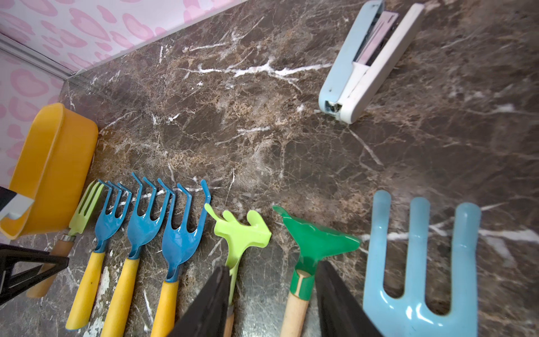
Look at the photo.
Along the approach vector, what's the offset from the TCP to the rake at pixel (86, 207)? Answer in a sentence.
Along where the gripper points, the separation between its tips and the rake at pixel (86, 207) is 8.6 in.
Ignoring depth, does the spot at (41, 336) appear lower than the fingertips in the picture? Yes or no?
Yes.
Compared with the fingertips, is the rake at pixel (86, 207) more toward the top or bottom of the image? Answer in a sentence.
The rake at pixel (86, 207) is nearer the top of the image than the fingertips.
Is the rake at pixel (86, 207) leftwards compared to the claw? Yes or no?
Yes
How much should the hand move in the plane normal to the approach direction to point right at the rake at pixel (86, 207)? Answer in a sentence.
The sideways and vertical offset from the gripper's axis to the rake at pixel (86, 207) is 13.5 in left and 5.0 in down.
